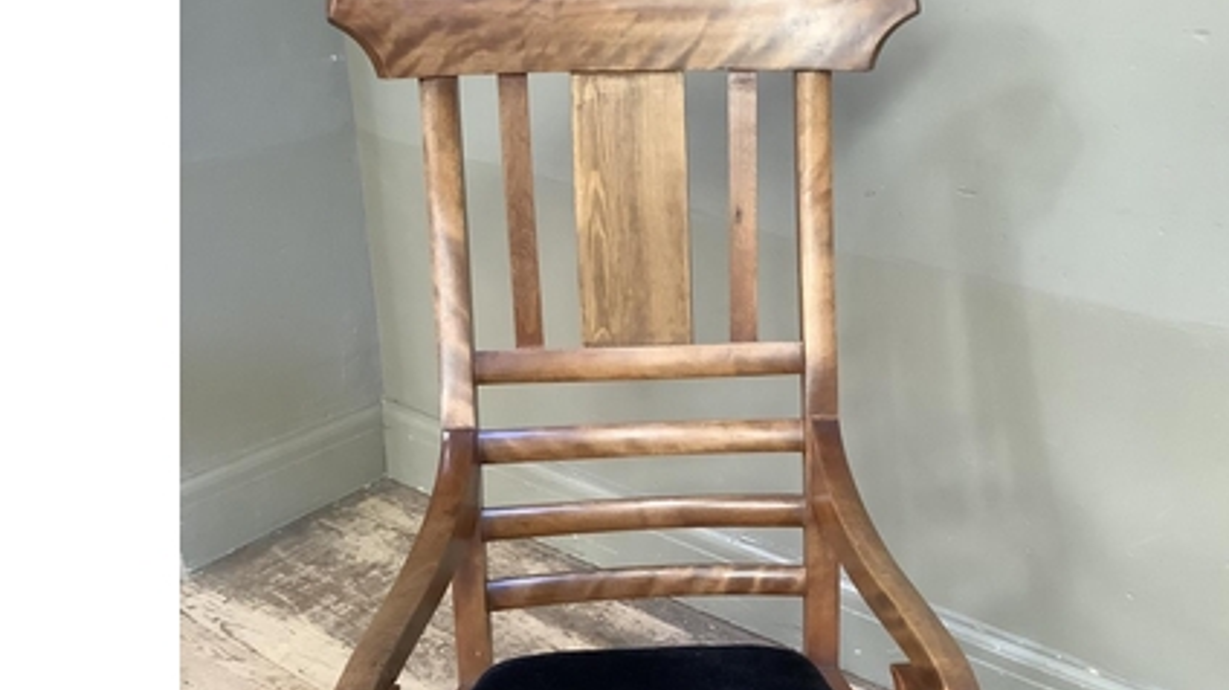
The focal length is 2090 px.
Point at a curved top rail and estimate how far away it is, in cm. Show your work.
Pixel: (618, 7)
Opposite edges: (328, 13), (914, 1)
Apparent span = √((914 - 328)² + (13 - 1)²) = 586 px
Real span ≈ 53.2 cm
Distance = focal length · real span / apparent span = 2090 · 53.2 / 586 = 189.7 cm
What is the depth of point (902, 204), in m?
2.321
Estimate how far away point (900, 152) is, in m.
2.296
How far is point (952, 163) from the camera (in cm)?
226.0
